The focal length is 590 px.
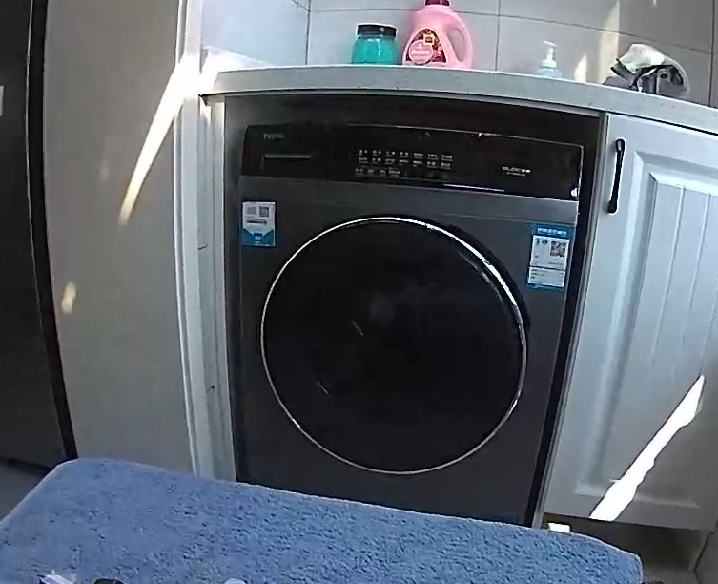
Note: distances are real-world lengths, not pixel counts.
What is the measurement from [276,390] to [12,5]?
3.424 ft

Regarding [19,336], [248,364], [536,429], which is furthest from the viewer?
[19,336]

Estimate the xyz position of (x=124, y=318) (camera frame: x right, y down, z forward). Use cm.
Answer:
(-45.1, 3.6, 107.5)

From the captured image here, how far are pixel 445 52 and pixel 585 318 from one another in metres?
0.801

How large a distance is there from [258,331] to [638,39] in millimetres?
1239

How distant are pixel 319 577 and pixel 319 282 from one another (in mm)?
646

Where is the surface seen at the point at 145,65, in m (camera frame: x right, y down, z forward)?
(-0.370, -0.416, 0.941)

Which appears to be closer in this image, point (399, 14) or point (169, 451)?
point (169, 451)

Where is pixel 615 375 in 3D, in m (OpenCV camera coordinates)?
(0.464, 0.137, 0.989)

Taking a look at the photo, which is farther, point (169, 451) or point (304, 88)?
point (169, 451)

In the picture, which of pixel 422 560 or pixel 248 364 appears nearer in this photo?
pixel 422 560

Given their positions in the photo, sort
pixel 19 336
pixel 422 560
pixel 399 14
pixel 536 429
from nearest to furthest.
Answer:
pixel 422 560, pixel 536 429, pixel 19 336, pixel 399 14

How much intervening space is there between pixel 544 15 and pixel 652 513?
4.142ft

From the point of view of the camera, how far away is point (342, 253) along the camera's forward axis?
1.004 metres

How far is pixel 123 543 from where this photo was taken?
45.6 cm

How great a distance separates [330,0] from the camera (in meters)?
1.529

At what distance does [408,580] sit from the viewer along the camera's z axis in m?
0.424

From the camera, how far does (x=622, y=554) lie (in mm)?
455

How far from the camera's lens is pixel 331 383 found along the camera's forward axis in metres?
1.067

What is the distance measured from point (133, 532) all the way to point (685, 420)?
3.174 ft

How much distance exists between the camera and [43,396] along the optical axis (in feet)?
4.083

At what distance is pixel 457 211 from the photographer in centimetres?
94.9

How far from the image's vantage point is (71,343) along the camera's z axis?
1125 millimetres
